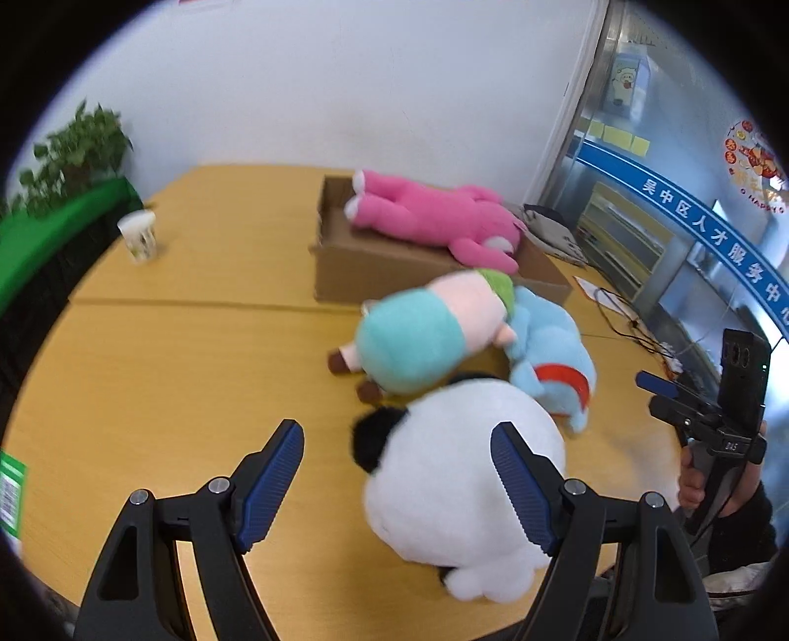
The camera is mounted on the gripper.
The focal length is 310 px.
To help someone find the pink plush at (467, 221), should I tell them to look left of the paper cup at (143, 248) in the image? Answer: no
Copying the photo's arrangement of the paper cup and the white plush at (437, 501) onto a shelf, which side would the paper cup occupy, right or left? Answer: left
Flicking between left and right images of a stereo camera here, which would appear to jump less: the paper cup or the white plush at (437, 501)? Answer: the paper cup
